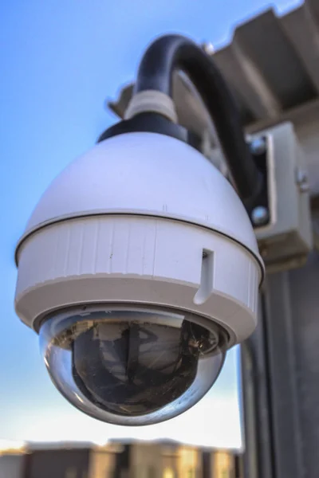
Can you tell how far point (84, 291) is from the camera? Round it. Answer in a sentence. The range from the camera to point (84, 291) is 64 centimeters.
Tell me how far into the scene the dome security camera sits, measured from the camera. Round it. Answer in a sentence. The dome security camera appears at a camera distance of 63 centimeters.
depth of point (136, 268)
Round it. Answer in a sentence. Relative to the camera, point (136, 268) sits at a depth of 63 centimeters.
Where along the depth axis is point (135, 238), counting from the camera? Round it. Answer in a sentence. The scene depth at point (135, 238) is 64 centimeters.
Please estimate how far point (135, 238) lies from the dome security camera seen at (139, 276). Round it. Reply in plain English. Straight-line distance, point (135, 238) to the dome security camera seen at (139, 276): 3 centimeters.
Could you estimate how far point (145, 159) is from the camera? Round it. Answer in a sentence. The z-distance from the camera to point (145, 159) is 70 centimeters.
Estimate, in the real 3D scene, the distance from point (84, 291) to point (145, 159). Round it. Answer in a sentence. A straight line from point (84, 291) to point (145, 159) would be 14 centimeters long.
